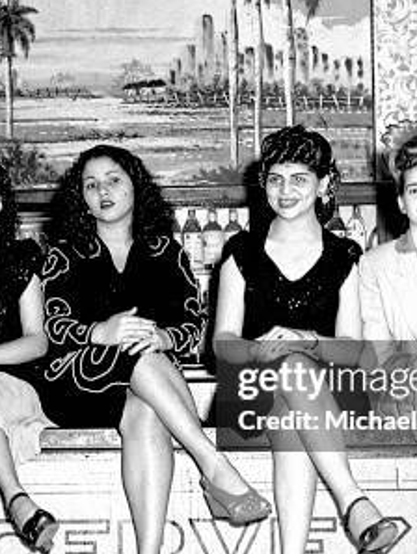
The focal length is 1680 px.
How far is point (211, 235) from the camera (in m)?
5.949
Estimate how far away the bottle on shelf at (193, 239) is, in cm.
594.5
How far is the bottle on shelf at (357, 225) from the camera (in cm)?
587.9
